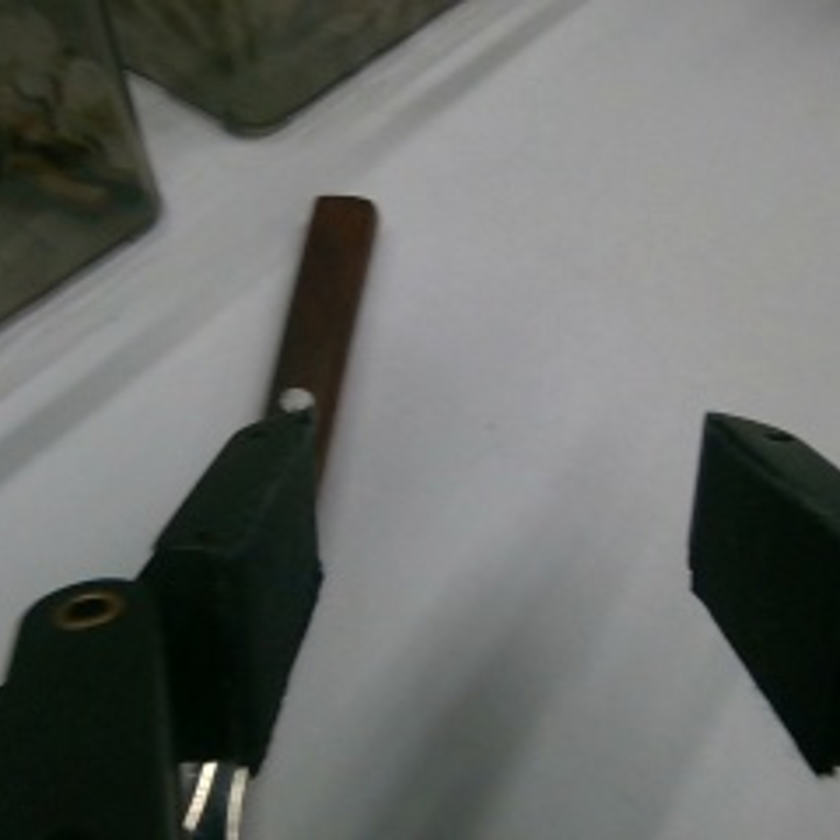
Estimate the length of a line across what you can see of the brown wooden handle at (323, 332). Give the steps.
Actual size ≈ 1.3 cm
Edges: (288, 325), (350, 338)
Apparent size = sqrt((350 - 288)^2 + (338 - 325)^2) = 63 px
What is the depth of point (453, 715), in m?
0.131
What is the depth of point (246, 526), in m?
0.072
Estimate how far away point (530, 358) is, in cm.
17.4
